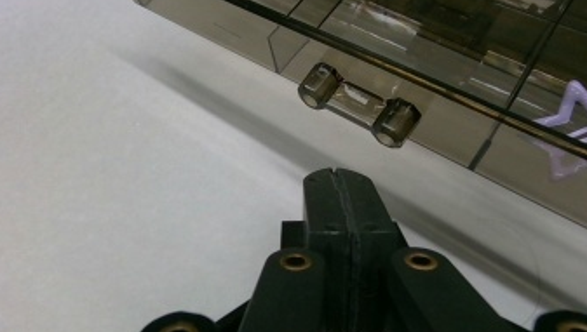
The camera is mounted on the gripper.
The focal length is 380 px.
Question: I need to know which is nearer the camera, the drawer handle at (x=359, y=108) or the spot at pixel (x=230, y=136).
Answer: the drawer handle at (x=359, y=108)

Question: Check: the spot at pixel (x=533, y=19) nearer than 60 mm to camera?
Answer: no

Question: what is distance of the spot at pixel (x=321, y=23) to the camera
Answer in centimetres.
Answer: 18.9 cm

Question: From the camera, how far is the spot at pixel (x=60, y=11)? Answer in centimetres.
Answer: 21.6 cm

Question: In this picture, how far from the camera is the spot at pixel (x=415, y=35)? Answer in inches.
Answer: 7.1 in

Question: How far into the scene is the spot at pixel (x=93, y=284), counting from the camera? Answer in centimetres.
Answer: 13.5 cm

